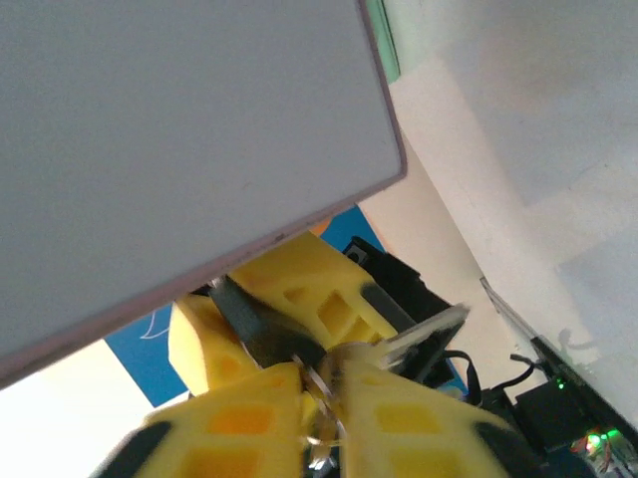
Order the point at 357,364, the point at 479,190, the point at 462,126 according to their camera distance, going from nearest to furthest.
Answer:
1. the point at 357,364
2. the point at 462,126
3. the point at 479,190

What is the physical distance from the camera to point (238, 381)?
79 mm

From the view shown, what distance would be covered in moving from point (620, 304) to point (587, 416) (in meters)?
0.267

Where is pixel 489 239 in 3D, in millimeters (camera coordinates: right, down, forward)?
(201, 0, 454)

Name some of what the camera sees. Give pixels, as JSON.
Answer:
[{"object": "thin silvery key", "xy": [424, 332]}]

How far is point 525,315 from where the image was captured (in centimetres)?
50.3

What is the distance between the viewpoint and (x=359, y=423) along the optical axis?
6.4cm

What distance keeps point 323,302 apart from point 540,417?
434mm

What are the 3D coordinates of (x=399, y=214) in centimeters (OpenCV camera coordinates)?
(15.0, -4.5, 71.6)

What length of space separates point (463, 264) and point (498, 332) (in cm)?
15.5

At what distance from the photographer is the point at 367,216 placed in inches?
28.49

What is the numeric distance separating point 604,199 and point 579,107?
4.7cm

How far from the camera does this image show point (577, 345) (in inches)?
13.55

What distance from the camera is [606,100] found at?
13.6 centimetres

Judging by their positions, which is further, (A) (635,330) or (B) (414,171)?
(B) (414,171)

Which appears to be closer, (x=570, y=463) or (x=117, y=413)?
(x=570, y=463)

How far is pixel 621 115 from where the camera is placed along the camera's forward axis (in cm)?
13.3

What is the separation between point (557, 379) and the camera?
445mm
